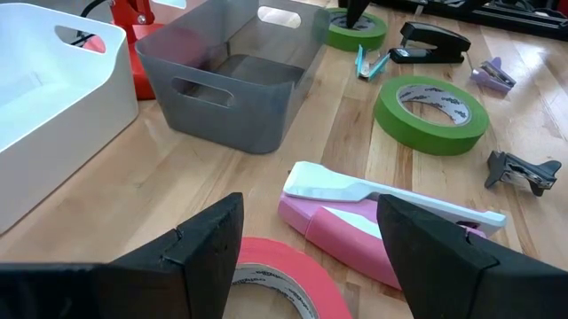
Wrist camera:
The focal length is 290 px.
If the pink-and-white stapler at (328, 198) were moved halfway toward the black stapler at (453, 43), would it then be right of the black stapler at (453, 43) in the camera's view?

No.

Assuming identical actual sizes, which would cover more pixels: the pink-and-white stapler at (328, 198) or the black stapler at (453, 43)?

The pink-and-white stapler.

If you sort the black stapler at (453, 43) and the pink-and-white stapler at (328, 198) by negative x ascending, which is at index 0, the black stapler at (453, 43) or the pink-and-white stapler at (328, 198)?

The black stapler.

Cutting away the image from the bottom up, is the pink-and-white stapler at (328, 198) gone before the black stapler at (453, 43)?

Yes.

